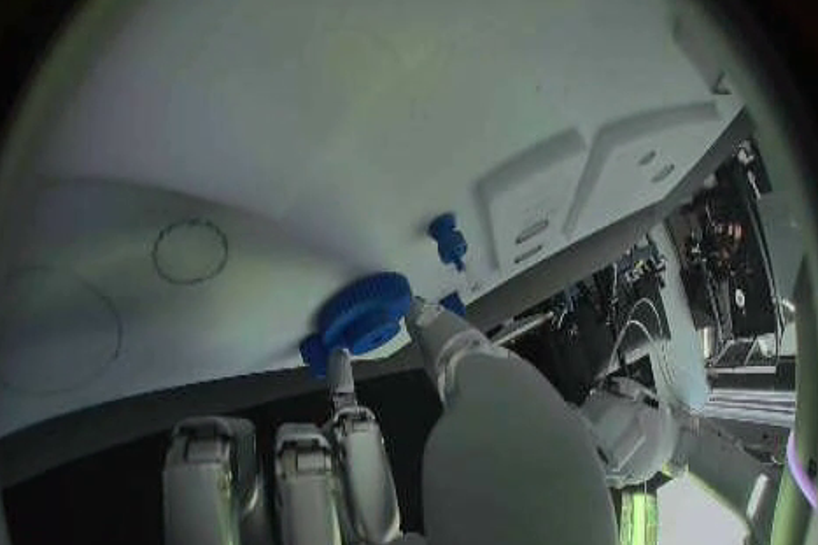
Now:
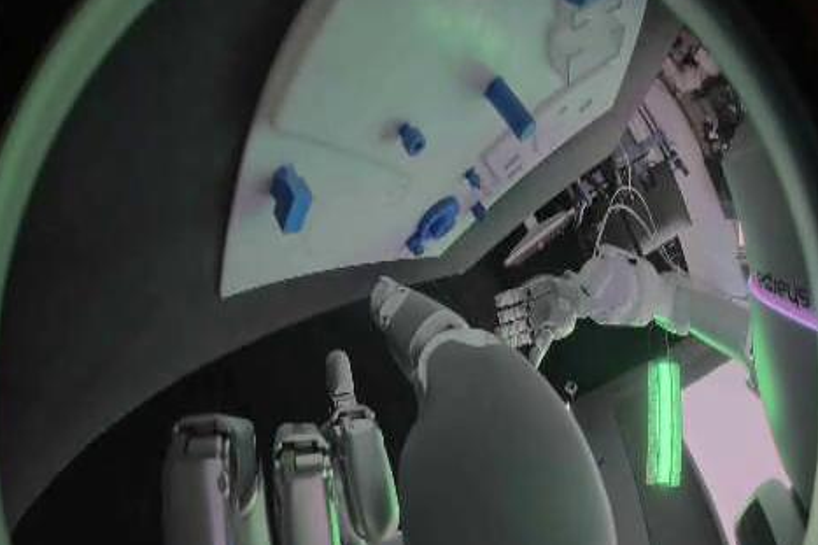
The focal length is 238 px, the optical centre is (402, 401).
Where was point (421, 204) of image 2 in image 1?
[326, 270]
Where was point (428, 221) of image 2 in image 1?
[346, 312]
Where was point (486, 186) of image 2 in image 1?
[476, 265]
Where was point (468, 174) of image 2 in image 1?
[449, 222]
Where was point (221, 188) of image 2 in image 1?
moved
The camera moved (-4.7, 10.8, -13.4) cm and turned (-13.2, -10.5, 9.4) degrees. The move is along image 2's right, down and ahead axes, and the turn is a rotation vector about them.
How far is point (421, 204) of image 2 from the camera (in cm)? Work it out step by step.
Same point in image 1: (326, 270)
Lens distortion: too large to triangulate
Depth by eye ≈ 22.6 cm
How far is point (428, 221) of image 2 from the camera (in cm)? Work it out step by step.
Same point in image 1: (346, 312)
Lens distortion: too large to triangulate
Depth by eye ≈ 25.0 cm
